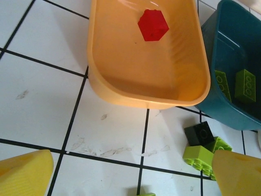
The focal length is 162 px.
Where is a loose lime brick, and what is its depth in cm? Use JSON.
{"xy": [198, 157], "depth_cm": 20.9}
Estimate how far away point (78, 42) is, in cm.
23.4
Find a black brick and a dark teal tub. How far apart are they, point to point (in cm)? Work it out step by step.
Black brick: pixel (199, 133), depth ≈ 23.3 cm
Dark teal tub: pixel (228, 49), depth ≈ 36.7 cm
Difference across the image ≈ 20.7 cm
Depth difference = 36.7 - 23.3 = 13.4 cm
Distance = √(difference across the image² + depth difference²) = √(20.7² + 13.4²) = 24.7 cm
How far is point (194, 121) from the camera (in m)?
0.266
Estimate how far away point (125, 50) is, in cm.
25.6
